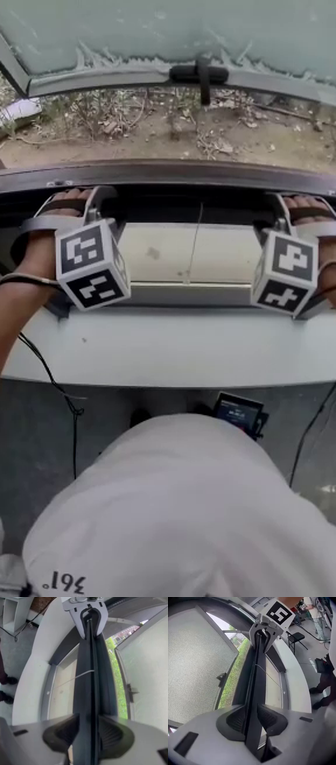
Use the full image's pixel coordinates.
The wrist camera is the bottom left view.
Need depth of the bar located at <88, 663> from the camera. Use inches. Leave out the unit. 6.0
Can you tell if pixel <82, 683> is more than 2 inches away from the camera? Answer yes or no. Yes.
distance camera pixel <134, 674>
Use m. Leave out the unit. 0.332
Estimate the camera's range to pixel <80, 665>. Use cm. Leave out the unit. 19.7
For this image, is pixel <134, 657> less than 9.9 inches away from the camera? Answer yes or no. No.
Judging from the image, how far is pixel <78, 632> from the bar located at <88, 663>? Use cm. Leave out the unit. 42.6
